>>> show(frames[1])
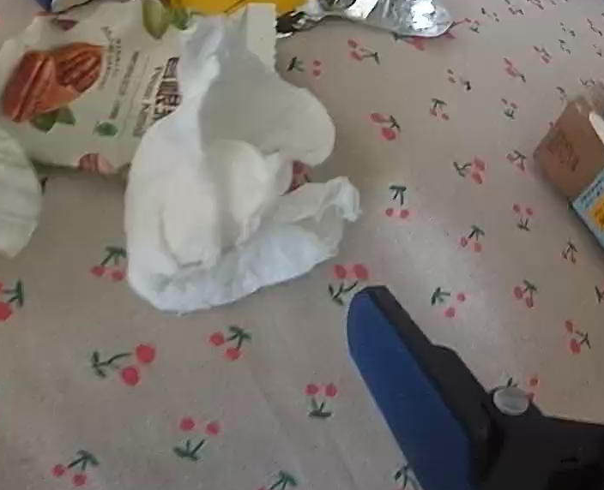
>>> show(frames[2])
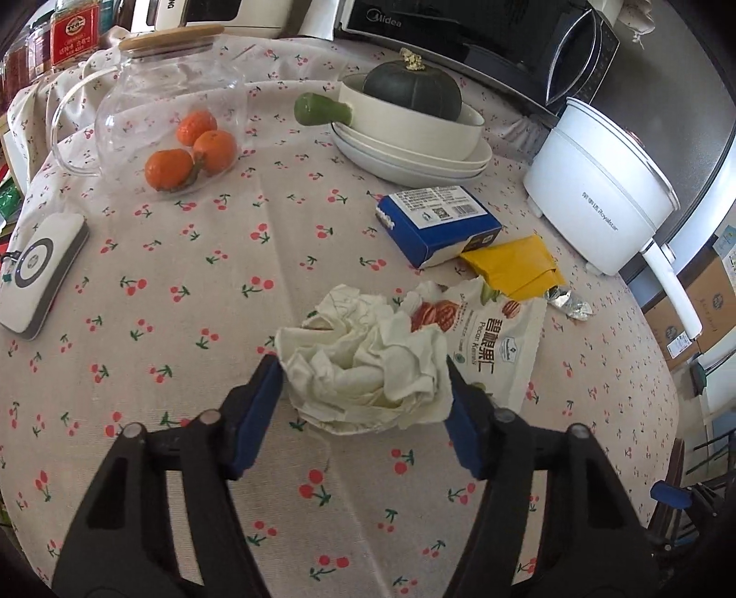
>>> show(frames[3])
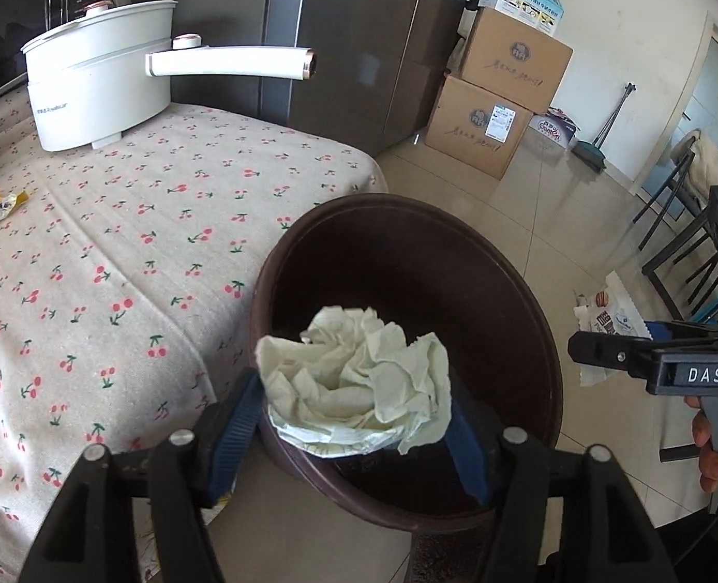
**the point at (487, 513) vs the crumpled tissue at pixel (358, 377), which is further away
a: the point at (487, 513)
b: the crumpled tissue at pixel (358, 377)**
a

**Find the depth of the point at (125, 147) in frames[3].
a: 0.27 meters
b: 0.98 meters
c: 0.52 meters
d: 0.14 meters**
a

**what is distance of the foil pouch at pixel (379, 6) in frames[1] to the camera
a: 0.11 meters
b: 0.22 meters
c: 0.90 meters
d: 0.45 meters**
b

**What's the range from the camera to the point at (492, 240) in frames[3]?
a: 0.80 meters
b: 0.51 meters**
a

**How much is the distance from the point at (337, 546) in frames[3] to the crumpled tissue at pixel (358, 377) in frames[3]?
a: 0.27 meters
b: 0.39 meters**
b

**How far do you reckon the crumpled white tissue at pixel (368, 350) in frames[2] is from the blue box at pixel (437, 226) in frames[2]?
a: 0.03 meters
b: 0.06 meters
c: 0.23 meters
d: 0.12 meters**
d

